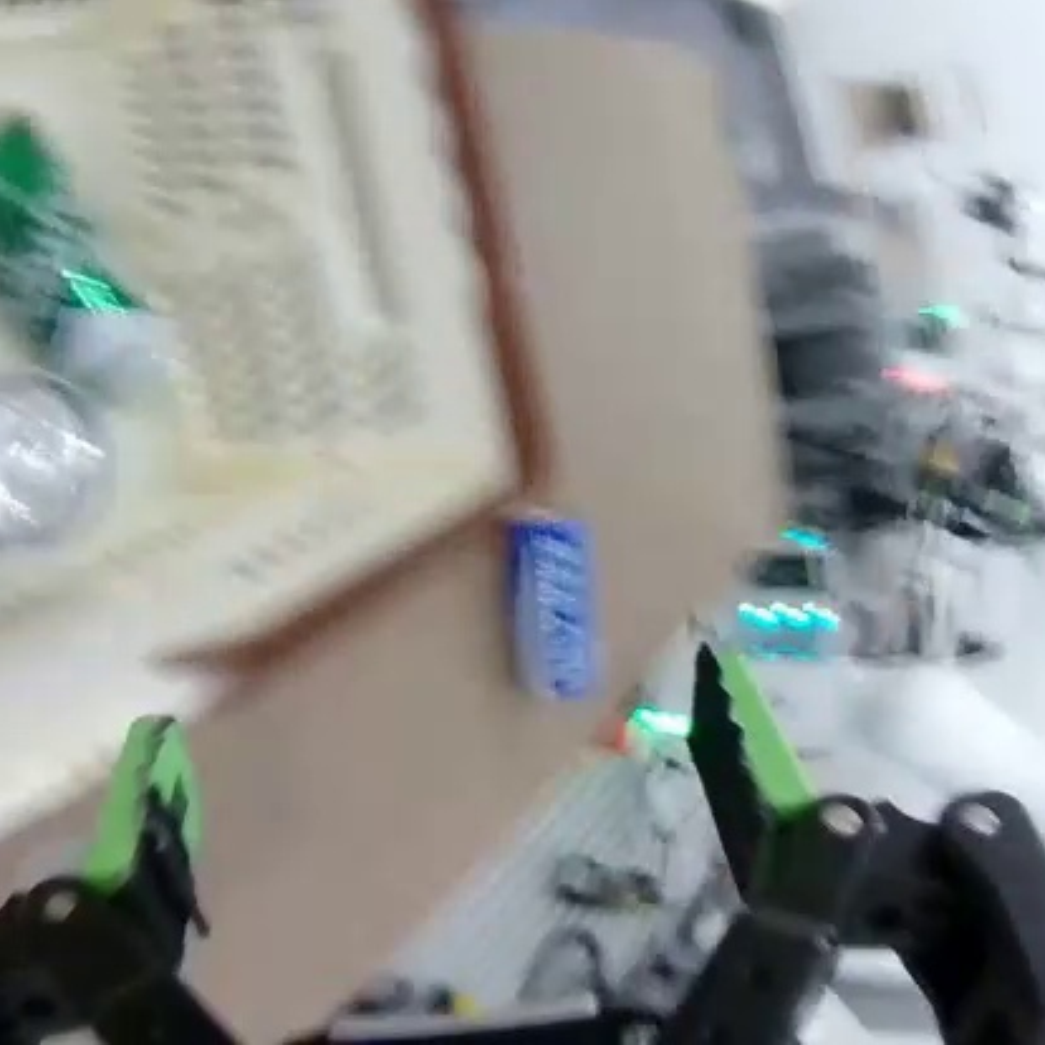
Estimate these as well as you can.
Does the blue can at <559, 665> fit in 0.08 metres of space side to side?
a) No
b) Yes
b) Yes
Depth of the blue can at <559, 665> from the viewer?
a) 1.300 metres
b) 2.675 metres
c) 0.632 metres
c) 0.632 metres
